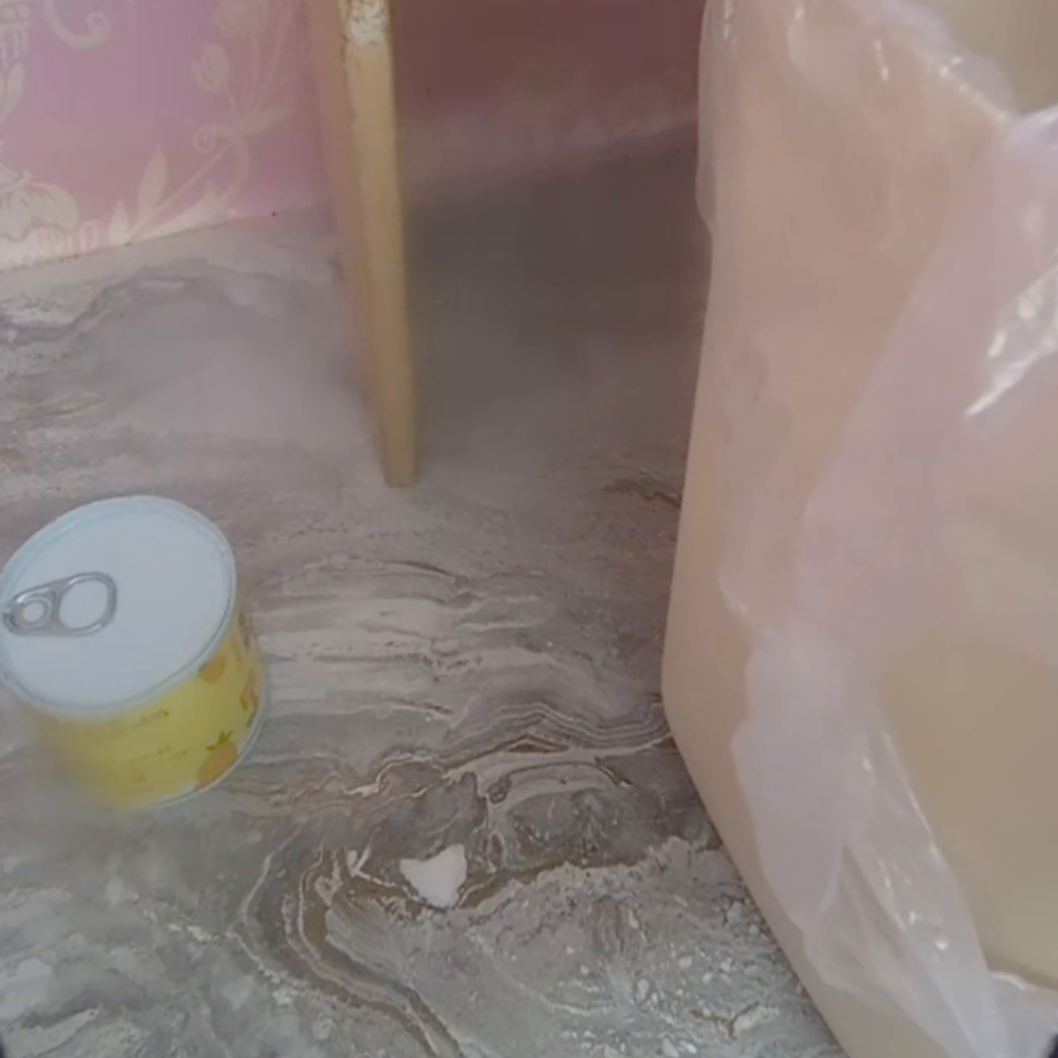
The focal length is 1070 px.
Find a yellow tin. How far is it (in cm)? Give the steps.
Pixel: (118, 632)
Edge pixels: (7, 685), (248, 622)
Span in pixels = √((248 - 7)² + (685 - 622)²) = 249 px
Actual span ≈ 7.1 cm
Distance from the camera = focal length × actual span / span in pixels = 1070 × 7.1 / 249 = 30.5 cm
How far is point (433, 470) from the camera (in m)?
0.445
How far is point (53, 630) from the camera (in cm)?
32.5
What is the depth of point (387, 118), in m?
0.313
